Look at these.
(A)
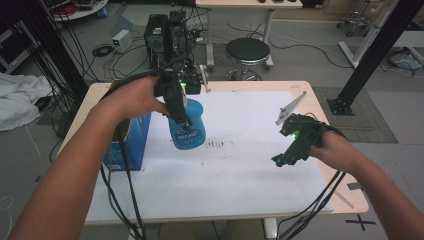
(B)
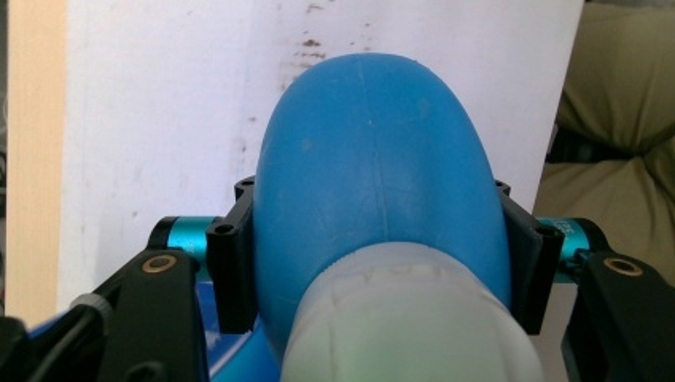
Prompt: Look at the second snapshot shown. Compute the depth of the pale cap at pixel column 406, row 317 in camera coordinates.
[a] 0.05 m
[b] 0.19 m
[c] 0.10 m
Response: [a]

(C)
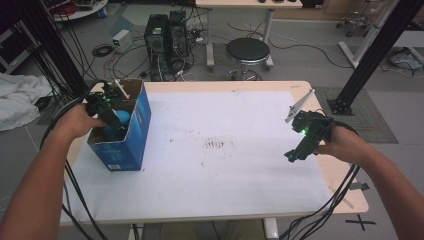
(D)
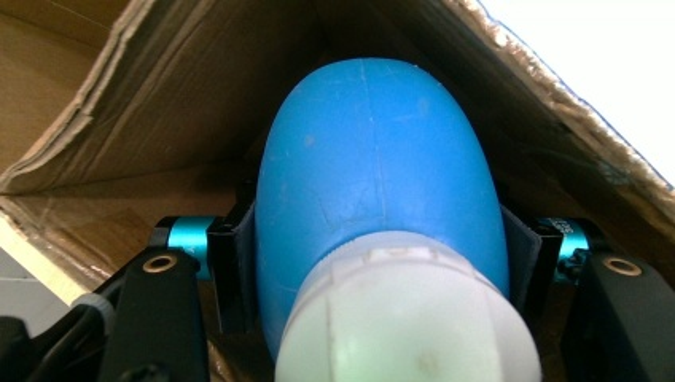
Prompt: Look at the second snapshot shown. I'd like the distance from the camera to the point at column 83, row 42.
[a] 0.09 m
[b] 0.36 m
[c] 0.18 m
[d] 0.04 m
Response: [b]

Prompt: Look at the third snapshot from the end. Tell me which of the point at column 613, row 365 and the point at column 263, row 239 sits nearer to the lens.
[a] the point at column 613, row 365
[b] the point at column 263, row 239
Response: [a]

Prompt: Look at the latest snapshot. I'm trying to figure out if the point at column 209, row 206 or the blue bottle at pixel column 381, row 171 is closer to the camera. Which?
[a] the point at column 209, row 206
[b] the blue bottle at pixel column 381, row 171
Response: [b]

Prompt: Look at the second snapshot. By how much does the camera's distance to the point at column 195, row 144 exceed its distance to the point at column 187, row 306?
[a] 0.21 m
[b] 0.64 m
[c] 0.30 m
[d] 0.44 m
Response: [c]

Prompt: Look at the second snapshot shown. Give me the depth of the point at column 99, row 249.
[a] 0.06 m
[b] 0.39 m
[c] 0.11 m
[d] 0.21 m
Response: [b]

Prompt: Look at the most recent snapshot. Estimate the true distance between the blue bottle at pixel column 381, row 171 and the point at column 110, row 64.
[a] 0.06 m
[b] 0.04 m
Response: [a]

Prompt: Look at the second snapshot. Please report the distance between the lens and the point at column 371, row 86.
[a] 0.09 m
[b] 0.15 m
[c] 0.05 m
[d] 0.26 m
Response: [a]

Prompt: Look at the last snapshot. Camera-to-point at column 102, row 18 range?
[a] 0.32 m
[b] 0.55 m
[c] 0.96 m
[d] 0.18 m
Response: [d]

